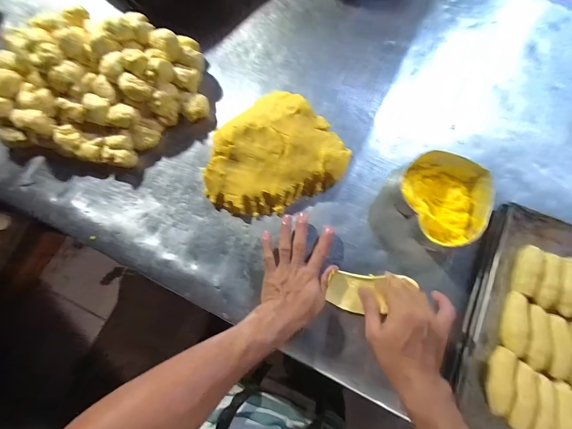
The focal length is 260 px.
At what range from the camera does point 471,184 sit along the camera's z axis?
1.563ft

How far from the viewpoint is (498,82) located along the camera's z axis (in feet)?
1.795

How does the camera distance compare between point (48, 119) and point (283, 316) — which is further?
point (48, 119)

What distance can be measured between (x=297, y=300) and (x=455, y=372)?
0.268 metres

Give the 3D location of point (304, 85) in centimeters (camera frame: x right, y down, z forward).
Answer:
(3.8, -26.9, 54.7)

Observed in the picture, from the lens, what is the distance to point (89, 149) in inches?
19.34

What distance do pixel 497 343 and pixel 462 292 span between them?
8.2cm

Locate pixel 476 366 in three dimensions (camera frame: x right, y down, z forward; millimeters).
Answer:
(288, 230, 397)

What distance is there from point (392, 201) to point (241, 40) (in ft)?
1.531

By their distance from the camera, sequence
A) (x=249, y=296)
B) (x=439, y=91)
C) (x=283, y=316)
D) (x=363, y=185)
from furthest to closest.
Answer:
(x=439, y=91) → (x=363, y=185) → (x=249, y=296) → (x=283, y=316)

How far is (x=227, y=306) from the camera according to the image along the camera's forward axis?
0.441 m

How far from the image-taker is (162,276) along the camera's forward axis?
0.450 m

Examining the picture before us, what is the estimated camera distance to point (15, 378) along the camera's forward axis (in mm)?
1469

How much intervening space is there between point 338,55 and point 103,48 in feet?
1.502

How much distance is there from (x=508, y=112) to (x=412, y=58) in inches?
8.70

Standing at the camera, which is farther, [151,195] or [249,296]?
[151,195]

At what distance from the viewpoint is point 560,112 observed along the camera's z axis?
52.6cm

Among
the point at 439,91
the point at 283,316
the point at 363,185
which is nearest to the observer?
the point at 283,316

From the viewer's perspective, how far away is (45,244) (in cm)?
121.3

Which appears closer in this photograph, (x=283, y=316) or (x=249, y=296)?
(x=283, y=316)

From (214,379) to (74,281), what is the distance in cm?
155.4

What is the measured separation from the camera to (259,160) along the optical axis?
0.466 m

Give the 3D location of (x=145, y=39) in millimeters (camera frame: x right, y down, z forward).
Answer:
(-271, -337, 504)
